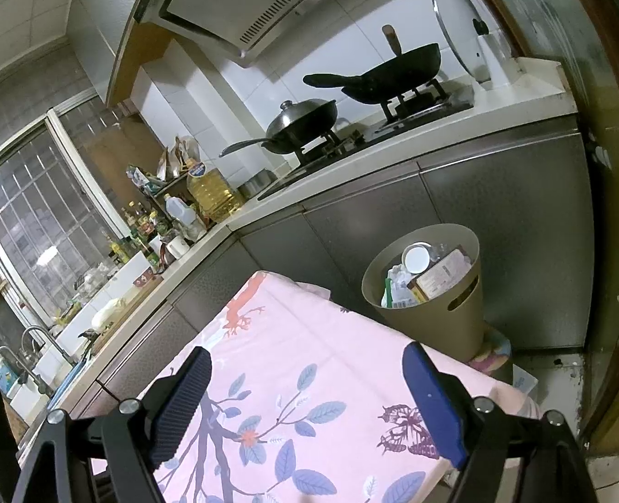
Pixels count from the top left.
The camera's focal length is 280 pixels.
Prompt: Estimate, in the real 3D scene, the distance from the spot at pixel (x=526, y=303) to the spot at pixel (x=390, y=291).
a) 143 millimeters
b) 261 millimeters
c) 473 millimeters
d) 859 millimeters
Response: c

Prompt: Estimate, in the real 3D scene, the distance from the spot at pixel (x=200, y=129) to the spot at pixel (x=275, y=186).
a) 1034 millimeters
b) 725 millimeters
c) 1474 millimeters
Response: b

Prompt: Estimate, in the real 3D scene, the distance from the spot at pixel (x=441, y=153) to the spot at pixel (x=503, y=359).
a) 419 millimeters
b) 752 millimeters
Response: a

Prompt: From the camera, how far is the spot at pixel (x=200, y=129)?
a) 634 millimeters
b) 1342 millimeters
Response: b

Prompt: which one is more distant the spot at pixel (x=390, y=291) or the spot at pixel (x=526, y=303)
a) the spot at pixel (x=526, y=303)
b) the spot at pixel (x=390, y=291)
Response: a

Prompt: depth of the spot at pixel (x=503, y=359) relative to the spot at pixel (x=272, y=498), how much more
a) 196 millimeters
b) 90 millimeters
Response: a

Prompt: Depth to the spot at pixel (x=441, y=153), please.
a) 510 millimeters
b) 982 millimeters
Response: a

